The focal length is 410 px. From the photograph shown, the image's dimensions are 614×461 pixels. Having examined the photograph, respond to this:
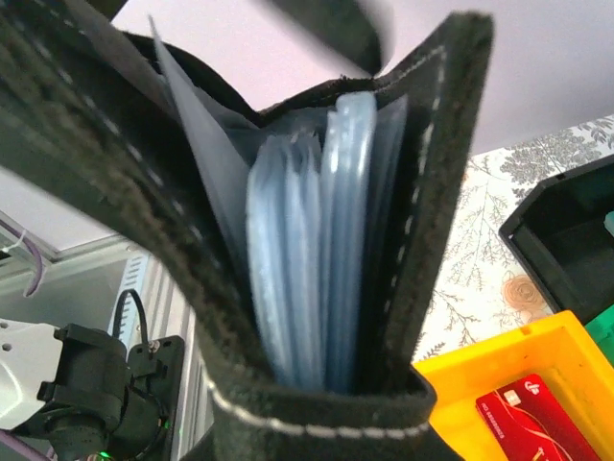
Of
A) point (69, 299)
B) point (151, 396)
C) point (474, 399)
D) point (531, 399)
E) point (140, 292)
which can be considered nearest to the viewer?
point (531, 399)

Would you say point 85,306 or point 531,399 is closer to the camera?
point 531,399

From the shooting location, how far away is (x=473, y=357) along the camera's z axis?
29.2 cm

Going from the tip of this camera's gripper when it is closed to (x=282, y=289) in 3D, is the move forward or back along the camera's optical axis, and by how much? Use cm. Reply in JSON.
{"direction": "back", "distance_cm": 3.8}

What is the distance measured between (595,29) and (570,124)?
4.91 inches

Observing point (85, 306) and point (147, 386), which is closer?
point (147, 386)

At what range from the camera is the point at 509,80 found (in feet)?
1.61

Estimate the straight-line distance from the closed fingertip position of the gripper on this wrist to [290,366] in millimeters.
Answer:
41

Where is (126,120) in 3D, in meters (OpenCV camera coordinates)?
(-0.023, -0.014, 0.053)

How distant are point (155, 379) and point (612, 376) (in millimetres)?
410

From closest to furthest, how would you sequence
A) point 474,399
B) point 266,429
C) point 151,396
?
1. point 266,429
2. point 474,399
3. point 151,396

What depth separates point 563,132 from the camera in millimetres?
496

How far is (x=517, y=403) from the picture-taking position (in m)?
0.31

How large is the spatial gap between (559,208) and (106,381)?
1.405ft

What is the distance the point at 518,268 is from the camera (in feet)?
1.33

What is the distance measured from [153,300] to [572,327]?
466 millimetres

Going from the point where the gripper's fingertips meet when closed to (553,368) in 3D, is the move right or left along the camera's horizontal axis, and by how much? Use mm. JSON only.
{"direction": "right", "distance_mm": 191}

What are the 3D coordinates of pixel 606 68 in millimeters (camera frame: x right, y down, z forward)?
(363, -196, 487)

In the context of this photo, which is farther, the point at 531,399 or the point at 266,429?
the point at 531,399

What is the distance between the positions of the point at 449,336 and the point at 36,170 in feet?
1.26

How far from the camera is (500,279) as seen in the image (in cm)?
40.4

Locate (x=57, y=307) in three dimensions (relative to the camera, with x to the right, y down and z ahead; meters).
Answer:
(-0.357, 0.110, 0.592)

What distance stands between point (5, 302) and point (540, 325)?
72.7 centimetres

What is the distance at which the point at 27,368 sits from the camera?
0.958 ft

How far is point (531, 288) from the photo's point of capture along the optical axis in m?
0.39

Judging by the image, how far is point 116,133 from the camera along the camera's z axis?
0.05 metres

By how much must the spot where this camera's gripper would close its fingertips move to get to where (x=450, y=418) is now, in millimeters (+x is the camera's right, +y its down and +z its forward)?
(115, 121, 241)
